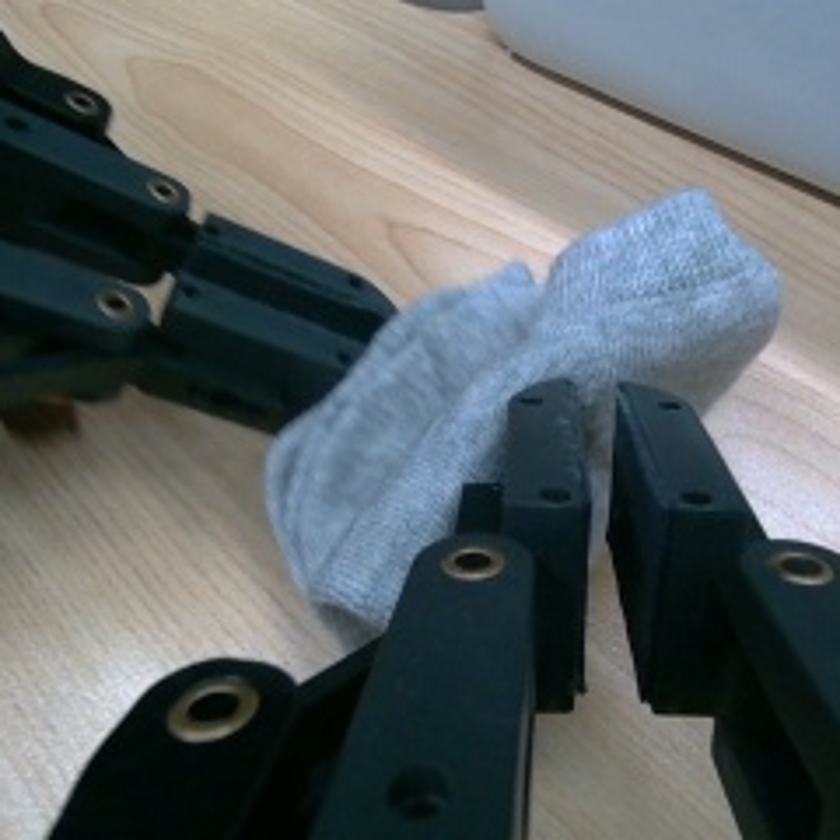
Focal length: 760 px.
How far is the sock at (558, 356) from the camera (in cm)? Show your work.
Actual span ≈ 7.5 cm
Opposite edges: (277, 545), (740, 236)
Span in the image = sqrt((740 - 277)^2 + (545 - 236)^2) = 557 px
Depth = focal length * actual span / span in the image = 760 * 7.5 / 557 = 10.2 cm
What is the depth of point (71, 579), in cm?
14.3
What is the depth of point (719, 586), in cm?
7.2
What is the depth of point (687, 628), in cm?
7.5
